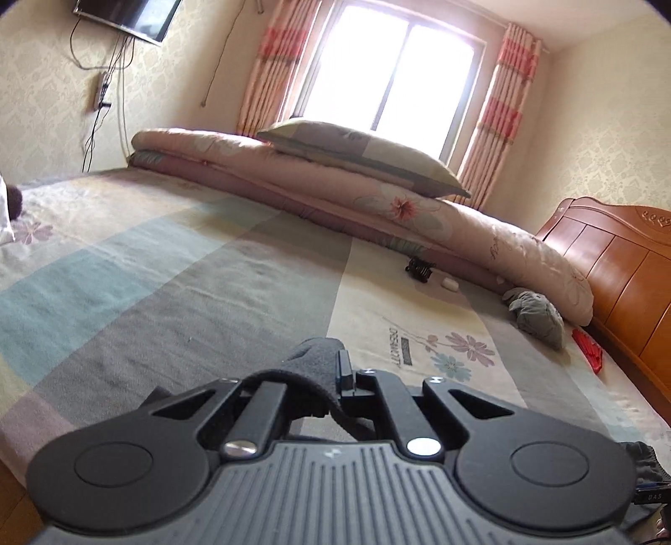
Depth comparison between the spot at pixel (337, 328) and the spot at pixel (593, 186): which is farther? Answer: spot at pixel (593, 186)
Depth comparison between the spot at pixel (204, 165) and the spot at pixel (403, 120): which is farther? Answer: spot at pixel (403, 120)
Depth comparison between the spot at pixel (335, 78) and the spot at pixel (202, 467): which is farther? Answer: spot at pixel (335, 78)
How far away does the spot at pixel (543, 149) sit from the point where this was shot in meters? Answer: 1.95
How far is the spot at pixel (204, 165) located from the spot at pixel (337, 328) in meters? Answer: 0.84
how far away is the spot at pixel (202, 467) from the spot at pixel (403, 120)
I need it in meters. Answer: 2.86
